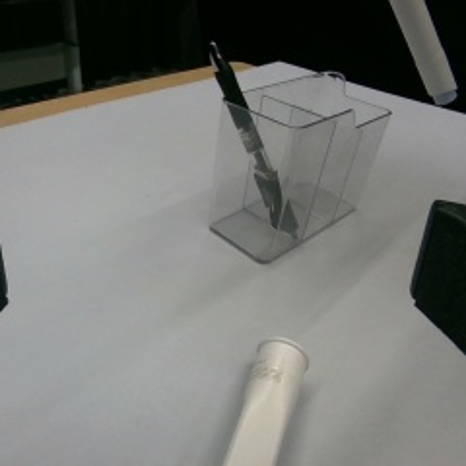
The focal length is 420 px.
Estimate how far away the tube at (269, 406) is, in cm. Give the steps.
Physical span ≈ 2.0 cm
Endpoints: (245, 398), (289, 413)
Apparent span = √((289 − 245)² + (413 − 398)²) = 46 px
Depth = focal length × physical span / apparent span = 420 × 2.0 / 46 = 18.3 cm
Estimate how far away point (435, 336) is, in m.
0.251
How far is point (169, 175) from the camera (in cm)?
39.5
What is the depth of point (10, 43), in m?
1.785
